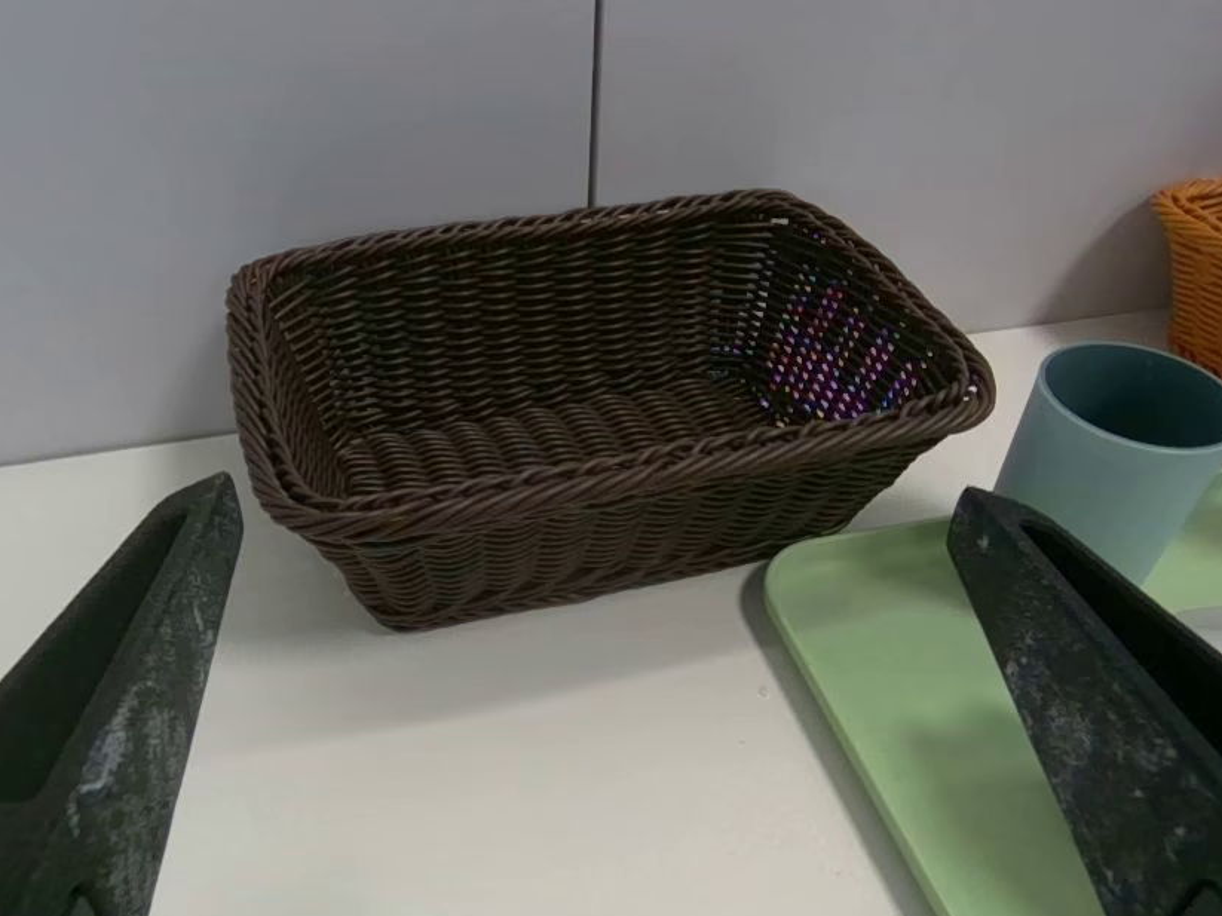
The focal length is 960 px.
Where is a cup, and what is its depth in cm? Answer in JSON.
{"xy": [1149, 465], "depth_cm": 33.7}
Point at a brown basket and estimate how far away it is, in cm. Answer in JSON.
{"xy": [575, 403], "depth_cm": 52.3}
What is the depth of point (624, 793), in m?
0.36
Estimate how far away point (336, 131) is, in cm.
42.9
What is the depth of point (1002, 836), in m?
0.34
